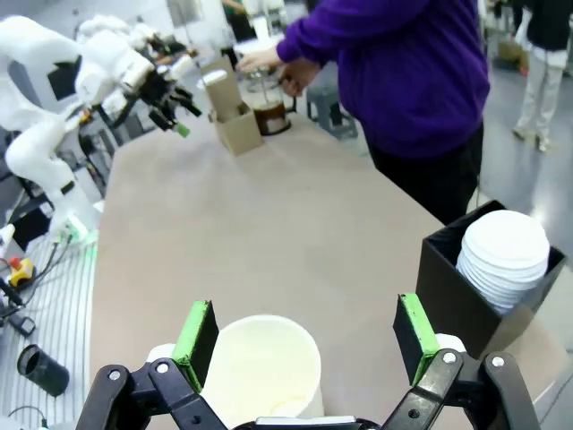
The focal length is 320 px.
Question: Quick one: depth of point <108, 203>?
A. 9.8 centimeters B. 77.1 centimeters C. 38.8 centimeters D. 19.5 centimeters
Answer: B

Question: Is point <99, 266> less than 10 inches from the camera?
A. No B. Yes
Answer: A

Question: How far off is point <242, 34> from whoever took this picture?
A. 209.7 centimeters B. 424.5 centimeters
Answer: B

